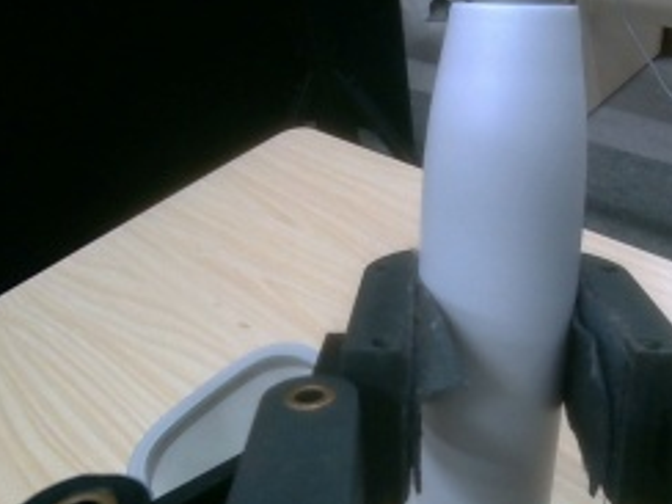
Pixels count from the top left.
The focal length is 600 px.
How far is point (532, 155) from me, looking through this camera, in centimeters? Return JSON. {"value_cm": 7.8}
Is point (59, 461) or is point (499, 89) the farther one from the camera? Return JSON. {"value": "point (59, 461)"}
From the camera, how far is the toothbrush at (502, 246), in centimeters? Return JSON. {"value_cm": 8.1}
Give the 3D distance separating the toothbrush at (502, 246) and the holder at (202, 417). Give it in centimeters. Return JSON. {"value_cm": 17.4}
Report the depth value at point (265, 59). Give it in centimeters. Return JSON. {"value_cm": 123.3}
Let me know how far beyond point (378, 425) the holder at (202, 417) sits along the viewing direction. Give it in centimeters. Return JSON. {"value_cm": 15.4}
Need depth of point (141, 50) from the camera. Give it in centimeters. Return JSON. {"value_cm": 103.1}
